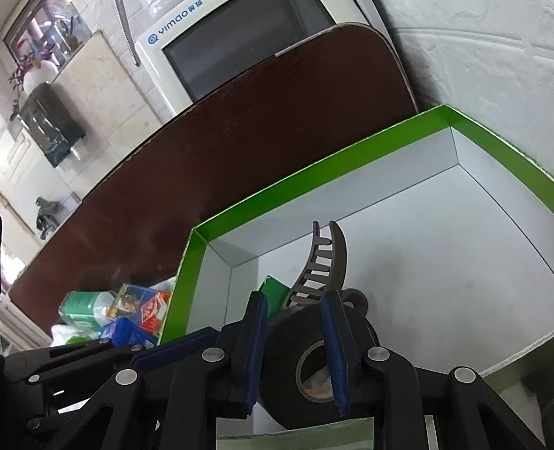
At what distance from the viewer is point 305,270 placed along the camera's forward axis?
184mm

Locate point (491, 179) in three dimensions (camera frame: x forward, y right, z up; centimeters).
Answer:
(17.8, 16.6, 3.6)

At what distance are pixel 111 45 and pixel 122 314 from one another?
71.6 cm

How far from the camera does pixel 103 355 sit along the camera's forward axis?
0.395 feet

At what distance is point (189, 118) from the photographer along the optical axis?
23.1 cm

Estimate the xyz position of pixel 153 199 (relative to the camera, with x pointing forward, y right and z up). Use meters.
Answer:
(0.279, -0.127, 0.026)

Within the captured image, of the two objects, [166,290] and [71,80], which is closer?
[166,290]

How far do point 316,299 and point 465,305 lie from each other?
0.321ft

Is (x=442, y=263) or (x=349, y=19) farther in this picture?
(x=349, y=19)

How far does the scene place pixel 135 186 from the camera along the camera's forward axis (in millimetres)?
271

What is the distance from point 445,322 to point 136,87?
0.845m

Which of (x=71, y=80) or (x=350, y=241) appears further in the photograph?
(x=71, y=80)

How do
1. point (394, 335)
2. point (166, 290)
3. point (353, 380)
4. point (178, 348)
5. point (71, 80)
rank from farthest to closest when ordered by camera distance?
point (71, 80) > point (166, 290) > point (394, 335) > point (178, 348) > point (353, 380)

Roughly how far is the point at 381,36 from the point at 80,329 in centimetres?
51.9

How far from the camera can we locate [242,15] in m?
0.222

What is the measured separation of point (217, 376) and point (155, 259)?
287mm

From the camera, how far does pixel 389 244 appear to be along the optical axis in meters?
0.224

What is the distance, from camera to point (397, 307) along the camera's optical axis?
18.1 centimetres

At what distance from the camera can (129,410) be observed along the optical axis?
53 millimetres

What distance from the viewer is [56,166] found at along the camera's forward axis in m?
0.716

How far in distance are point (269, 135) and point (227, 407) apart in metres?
0.215

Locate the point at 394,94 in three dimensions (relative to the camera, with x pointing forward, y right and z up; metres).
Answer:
(0.211, 0.097, 0.110)

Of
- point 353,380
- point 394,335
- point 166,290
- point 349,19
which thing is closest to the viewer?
point 353,380
